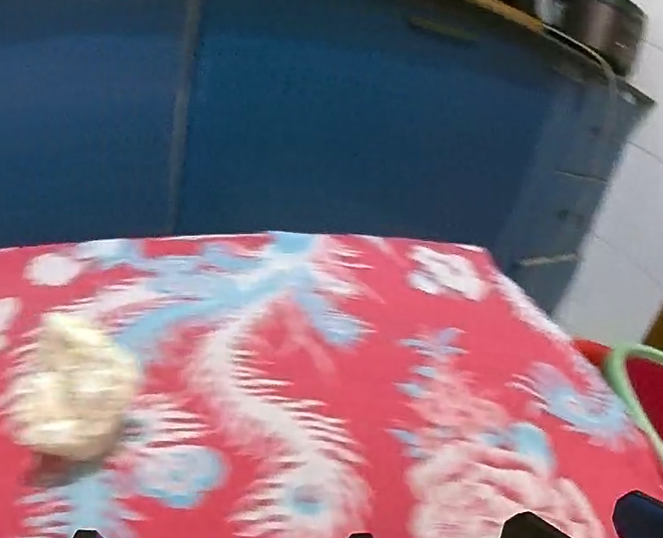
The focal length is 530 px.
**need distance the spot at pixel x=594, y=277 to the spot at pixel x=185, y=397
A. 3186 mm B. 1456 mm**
B. 1456 mm

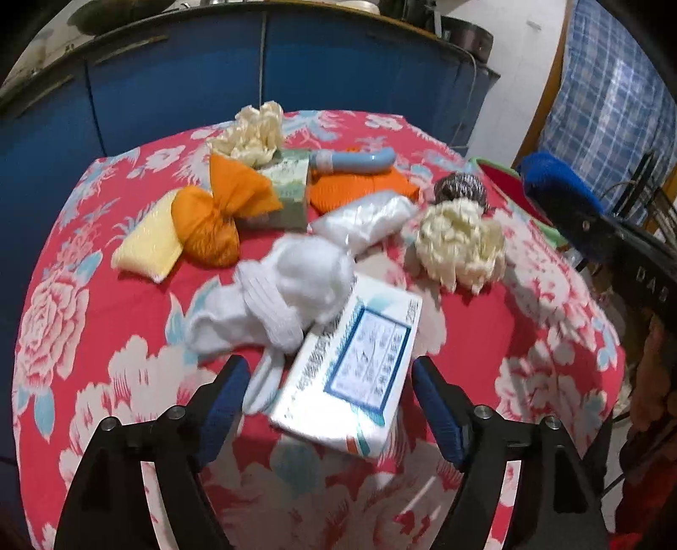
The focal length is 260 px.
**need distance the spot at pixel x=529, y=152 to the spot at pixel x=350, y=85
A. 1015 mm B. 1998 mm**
A. 1015 mm

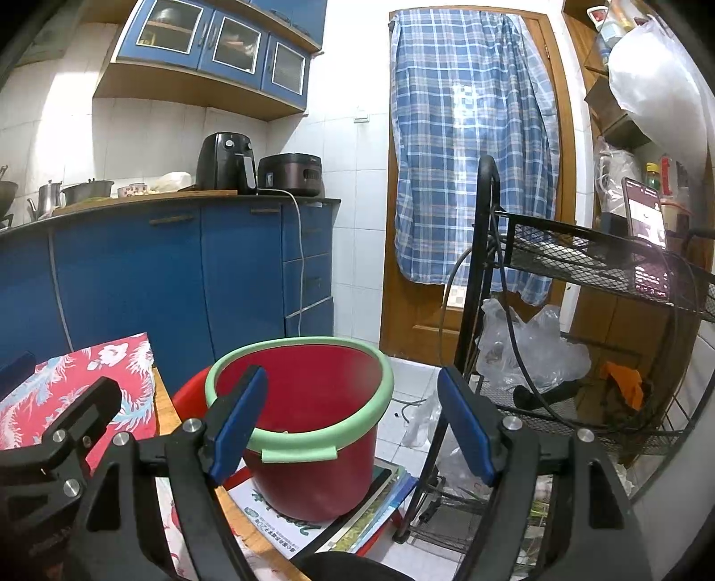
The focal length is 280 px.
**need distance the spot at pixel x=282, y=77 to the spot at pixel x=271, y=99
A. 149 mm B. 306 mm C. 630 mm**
A. 149 mm

